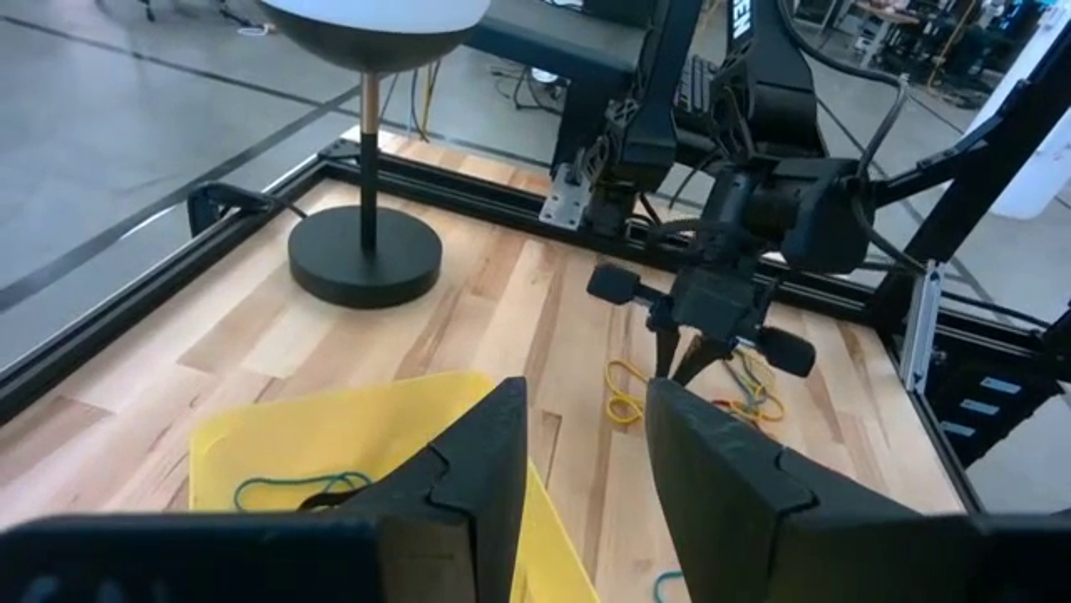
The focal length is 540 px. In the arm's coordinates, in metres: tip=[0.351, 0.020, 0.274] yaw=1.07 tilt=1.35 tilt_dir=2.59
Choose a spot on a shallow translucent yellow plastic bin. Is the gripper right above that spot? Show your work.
Shallow translucent yellow plastic bin: at (355, 429)
Spot straight below the gripper: below the picture
Error right in the picture ≈ -0.092 m
Error up in the picture ≈ 0.189 m
Picture right, in the arm's axes = (cos(yaw), sin(yaw)) = (cos(1.07), sin(1.07)) = (0.480, 0.877)
Picture up, in the arm's axes = (-sin(yaw), cos(yaw)) = (-0.877, 0.480)
Move = error right · picture right + error up · picture up = -0.092 · (0.480, 0.877) + 0.189 · (-0.877, 0.480) = (-0.210, 0.010) m
New position = tip + move = (0.351, 0.020) + (-0.210, 0.010) = (0.141, 0.030) m
Distance to move = √((-0.210)² + 0.010²) = 0.210 m
Lined up (within 0.02 m)? 0.210 ≥ 0.02, so no
